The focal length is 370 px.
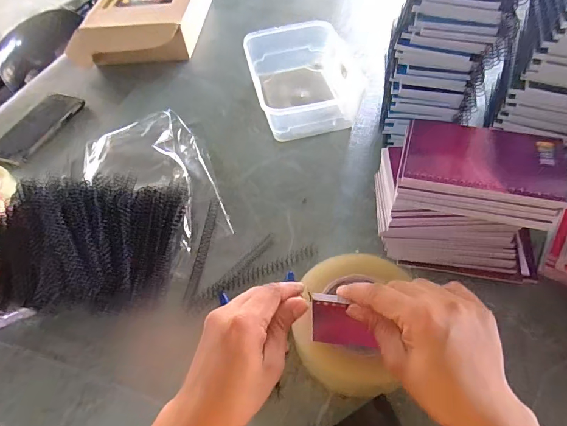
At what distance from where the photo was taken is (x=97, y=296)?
0.41m

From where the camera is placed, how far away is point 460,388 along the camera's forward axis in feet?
0.71

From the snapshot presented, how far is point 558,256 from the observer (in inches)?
15.70

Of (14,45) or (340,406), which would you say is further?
(14,45)

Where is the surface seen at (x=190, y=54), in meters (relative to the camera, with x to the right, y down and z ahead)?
(-0.197, -0.334, 0.790)

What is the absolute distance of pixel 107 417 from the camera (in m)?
0.38

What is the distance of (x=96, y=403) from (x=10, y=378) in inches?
4.07

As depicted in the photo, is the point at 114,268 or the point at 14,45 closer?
the point at 114,268

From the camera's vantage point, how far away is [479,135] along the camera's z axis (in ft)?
1.61

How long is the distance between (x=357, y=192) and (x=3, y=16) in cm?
161.3

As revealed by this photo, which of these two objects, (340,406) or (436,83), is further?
(436,83)

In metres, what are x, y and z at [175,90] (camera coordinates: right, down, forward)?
(-0.207, -0.235, 0.719)

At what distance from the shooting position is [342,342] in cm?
33.8

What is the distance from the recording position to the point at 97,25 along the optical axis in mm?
753

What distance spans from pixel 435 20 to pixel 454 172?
8.25 inches

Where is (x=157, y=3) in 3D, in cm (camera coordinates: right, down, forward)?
(-27.3, -45.2, 81.1)

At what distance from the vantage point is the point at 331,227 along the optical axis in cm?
47.9

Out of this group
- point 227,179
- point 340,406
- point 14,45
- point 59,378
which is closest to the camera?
point 340,406

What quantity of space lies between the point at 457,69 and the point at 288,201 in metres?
0.26

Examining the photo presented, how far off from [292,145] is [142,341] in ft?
1.13

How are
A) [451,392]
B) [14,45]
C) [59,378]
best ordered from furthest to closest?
[14,45] > [59,378] > [451,392]

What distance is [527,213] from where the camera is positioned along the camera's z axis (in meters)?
0.32

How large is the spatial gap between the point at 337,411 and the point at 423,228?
194mm
